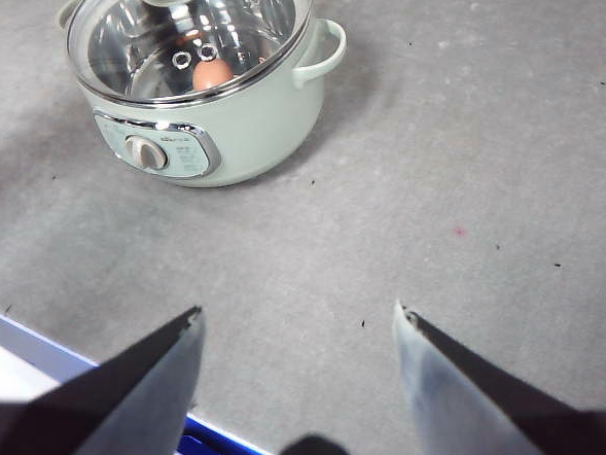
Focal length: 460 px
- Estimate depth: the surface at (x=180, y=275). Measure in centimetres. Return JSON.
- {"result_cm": 45.4}
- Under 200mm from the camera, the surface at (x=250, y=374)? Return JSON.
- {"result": false}
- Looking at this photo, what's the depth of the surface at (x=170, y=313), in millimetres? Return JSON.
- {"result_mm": 436}
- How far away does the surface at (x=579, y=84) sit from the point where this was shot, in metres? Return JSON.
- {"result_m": 0.515}
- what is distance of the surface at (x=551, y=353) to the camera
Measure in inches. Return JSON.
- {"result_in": 14.9}
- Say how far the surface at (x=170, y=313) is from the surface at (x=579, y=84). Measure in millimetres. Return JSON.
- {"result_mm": 499}
